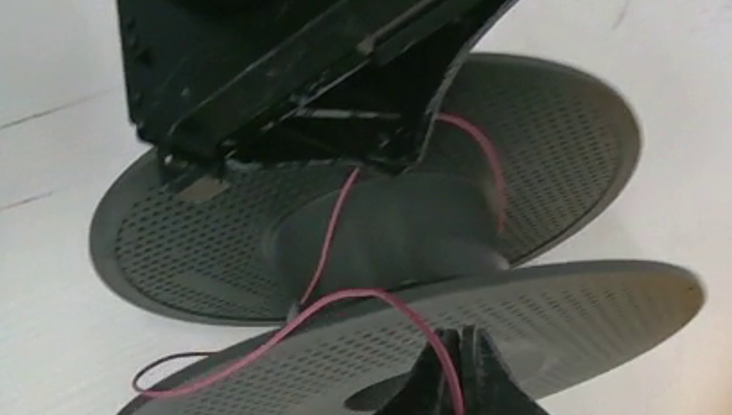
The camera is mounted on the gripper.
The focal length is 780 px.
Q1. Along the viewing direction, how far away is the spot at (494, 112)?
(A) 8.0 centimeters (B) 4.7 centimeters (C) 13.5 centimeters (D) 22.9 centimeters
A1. D

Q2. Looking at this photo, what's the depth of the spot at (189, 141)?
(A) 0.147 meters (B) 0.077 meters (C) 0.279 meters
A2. A

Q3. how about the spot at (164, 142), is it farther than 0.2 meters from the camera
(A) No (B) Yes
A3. A

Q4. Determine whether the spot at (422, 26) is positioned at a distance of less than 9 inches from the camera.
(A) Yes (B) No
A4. A

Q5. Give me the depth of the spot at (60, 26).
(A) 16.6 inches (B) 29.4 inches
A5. A

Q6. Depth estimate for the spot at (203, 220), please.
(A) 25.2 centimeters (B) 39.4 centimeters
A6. A

